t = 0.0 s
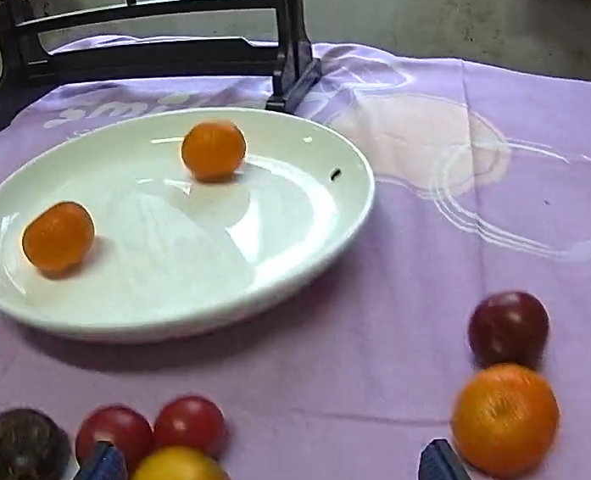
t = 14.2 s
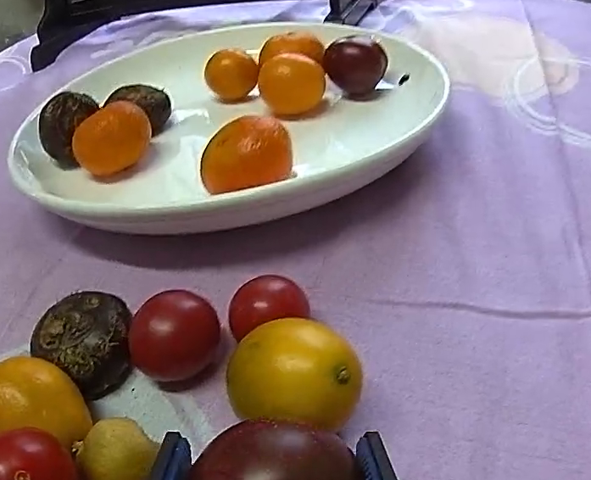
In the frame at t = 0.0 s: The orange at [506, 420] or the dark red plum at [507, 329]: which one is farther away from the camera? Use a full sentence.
Looking at the orange at [506, 420] and the dark red plum at [507, 329], the one further back is the dark red plum.
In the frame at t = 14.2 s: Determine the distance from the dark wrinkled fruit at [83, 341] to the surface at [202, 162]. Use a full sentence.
The distance from the dark wrinkled fruit at [83, 341] to the surface at [202, 162] is 96 millimeters.
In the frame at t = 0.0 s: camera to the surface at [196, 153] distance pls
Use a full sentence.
Relative to the camera, the surface at [196, 153] sits at a depth of 349 millimeters.
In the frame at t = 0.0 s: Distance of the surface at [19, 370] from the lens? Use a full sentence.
The camera sees the surface at [19, 370] at a depth of 234 millimeters.
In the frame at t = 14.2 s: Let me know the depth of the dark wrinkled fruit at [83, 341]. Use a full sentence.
From where the picture was taken, the dark wrinkled fruit at [83, 341] is about 170 millimeters away.
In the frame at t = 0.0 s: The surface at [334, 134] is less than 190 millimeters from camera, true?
No.
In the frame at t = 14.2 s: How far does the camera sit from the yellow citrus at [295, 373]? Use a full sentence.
The yellow citrus at [295, 373] has a depth from the camera of 138 millimeters.
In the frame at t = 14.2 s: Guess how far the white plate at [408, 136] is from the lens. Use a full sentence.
The camera sees the white plate at [408, 136] at a depth of 217 millimeters.
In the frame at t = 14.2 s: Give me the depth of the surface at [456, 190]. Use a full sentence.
From where the picture was taken, the surface at [456, 190] is about 244 millimeters away.
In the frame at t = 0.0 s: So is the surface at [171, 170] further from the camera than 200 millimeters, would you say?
Yes.
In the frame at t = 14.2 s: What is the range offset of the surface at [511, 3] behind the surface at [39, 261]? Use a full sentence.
Behind the surface at [39, 261], at a greater camera distance, sits the surface at [511, 3], by 212 millimeters.
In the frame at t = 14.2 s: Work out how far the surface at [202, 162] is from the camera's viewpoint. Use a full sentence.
By my estimate, the surface at [202, 162] is 227 millimeters from the camera.
